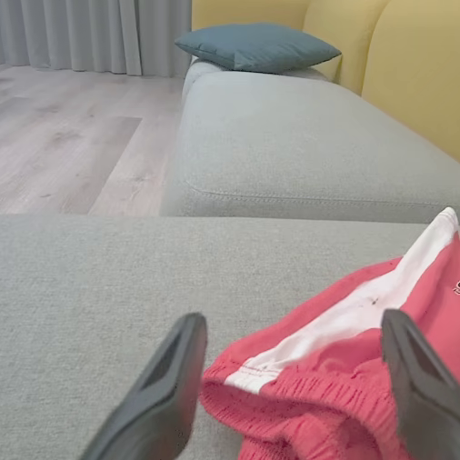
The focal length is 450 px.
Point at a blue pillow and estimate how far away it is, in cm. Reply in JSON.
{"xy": [248, 47], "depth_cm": 156.1}
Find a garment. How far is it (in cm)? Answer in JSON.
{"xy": [296, 386], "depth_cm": 19.6}
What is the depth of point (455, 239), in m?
0.407
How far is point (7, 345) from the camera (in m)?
0.268
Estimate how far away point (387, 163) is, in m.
0.734
